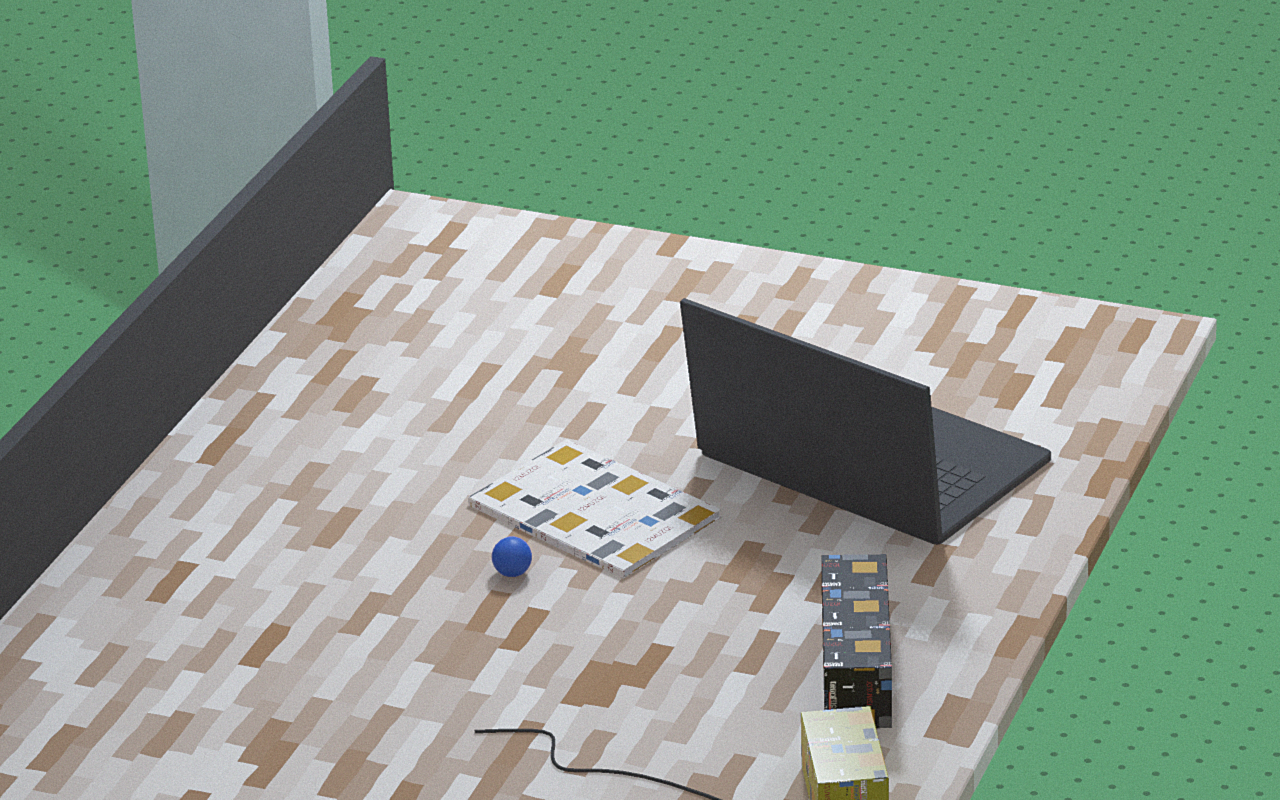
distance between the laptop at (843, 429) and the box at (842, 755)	0.53 m
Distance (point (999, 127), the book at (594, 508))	2.58 m
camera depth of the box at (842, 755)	4.18 m
